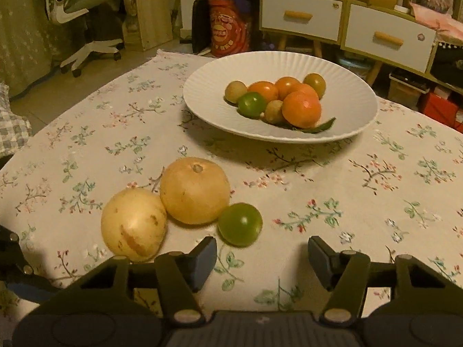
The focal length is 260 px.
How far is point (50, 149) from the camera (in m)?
0.239
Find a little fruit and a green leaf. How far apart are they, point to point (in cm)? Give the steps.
Little fruit: at (240, 223), depth: about 16.6 cm
Green leaf: at (228, 283), depth: about 15.4 cm
Gap across the image: about 3.9 cm
Depth gap = 16.6 - 15.4 = 1.2 cm
Straight-line distance = sqrt(gap across the image^2 + depth gap^2) = sqrt(3.9^2 + 1.2^2) = 4.1 cm
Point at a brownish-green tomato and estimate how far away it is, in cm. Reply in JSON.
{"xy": [312, 79], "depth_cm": 27.7}
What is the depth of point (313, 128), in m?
0.223
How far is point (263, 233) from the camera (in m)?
0.181
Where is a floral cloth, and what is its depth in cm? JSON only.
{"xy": [411, 186], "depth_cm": 21.5}
